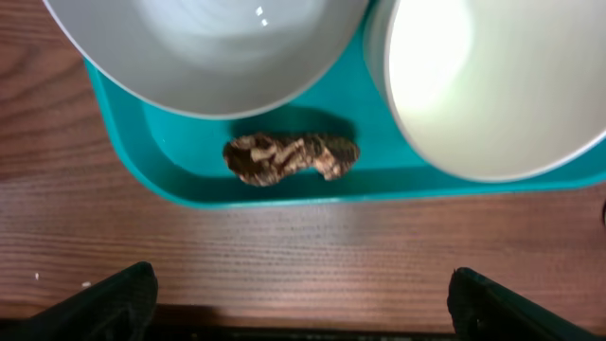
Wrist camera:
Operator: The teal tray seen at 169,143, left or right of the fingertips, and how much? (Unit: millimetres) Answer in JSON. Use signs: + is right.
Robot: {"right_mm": -78}
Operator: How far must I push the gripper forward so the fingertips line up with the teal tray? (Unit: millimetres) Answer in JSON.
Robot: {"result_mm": 97}
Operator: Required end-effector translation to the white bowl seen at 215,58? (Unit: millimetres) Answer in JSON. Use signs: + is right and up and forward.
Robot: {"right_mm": -43, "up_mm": 56, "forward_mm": 91}
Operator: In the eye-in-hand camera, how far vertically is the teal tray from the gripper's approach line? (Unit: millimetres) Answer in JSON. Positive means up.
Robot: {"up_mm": 8}
